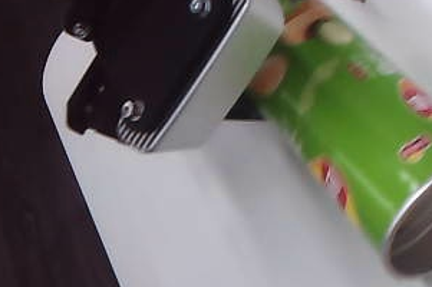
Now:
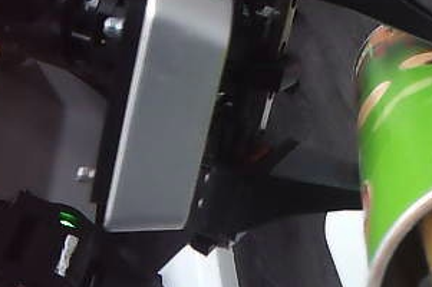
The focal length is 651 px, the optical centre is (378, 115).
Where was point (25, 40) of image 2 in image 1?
moved
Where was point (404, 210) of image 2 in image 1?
moved
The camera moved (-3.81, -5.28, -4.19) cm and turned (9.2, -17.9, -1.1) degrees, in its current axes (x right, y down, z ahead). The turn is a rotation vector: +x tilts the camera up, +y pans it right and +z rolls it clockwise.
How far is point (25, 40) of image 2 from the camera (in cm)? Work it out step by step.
Same point in image 1: it moved, so can't triangulate
Depth by eye ≈ 25.6 cm
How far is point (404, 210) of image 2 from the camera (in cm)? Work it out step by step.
Same point in image 1: it moved, so can't triangulate
Depth by eye ≈ 14.8 cm
